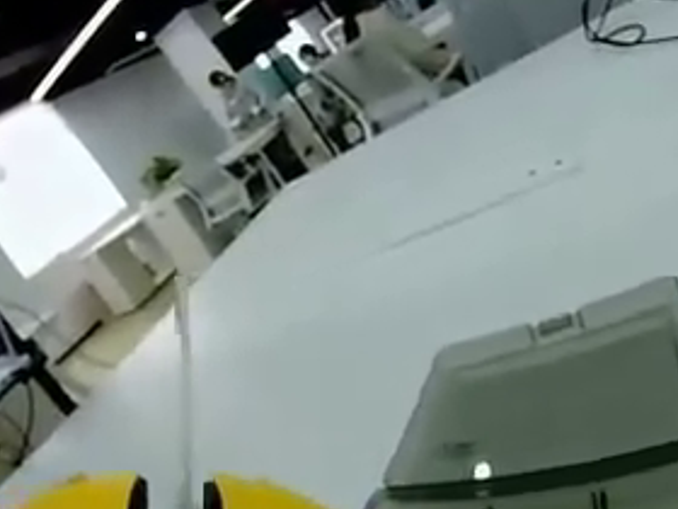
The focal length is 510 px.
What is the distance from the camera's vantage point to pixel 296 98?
3.796m

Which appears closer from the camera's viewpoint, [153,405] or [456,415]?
[456,415]

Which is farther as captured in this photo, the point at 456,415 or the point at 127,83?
the point at 127,83

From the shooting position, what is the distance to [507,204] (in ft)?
1.689

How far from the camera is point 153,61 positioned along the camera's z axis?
5.530 m

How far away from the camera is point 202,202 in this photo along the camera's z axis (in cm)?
371.5

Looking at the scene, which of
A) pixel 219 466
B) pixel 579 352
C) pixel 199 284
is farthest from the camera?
pixel 199 284

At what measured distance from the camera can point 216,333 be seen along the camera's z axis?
2.228 ft

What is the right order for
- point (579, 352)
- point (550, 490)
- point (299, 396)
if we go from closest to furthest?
point (550, 490) < point (579, 352) < point (299, 396)

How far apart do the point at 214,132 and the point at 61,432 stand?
5516mm

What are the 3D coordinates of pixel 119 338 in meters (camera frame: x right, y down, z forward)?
(-1.840, 0.730, 4.033)

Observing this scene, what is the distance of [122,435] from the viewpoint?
0.539 metres

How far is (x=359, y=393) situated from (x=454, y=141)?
1.742 feet

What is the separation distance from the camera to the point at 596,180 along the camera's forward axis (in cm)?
44.2

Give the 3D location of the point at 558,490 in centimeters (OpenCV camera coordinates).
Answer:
(10.1, 9.6, 18.9)

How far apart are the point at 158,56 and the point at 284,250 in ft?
18.584

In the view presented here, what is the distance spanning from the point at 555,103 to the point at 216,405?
1.949 feet

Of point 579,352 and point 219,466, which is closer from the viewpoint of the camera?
point 579,352

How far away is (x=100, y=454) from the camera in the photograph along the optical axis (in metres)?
0.521

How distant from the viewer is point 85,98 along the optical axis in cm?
495.3

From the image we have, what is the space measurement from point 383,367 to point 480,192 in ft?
0.887

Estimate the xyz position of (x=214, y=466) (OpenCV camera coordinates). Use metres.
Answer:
(-0.096, 0.180, 0.398)

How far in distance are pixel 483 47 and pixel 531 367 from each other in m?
1.007
